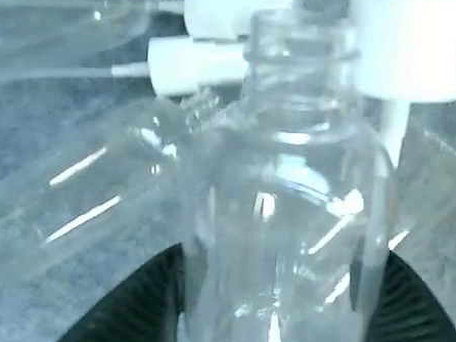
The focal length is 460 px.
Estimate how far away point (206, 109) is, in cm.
19.7
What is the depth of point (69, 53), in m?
0.192
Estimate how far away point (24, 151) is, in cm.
20.5
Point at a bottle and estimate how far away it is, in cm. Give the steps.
Pixel: (93, 188)
Opposite edges: (74, 134), (127, 228)
Size in pixels = sqrt((127 - 74)^2 + (228 - 134)^2) = 108 px
True size ≈ 4.8 cm
Depth = focal length * true size / size in pixels = 460 * 4.8 / 108 = 20.4 cm
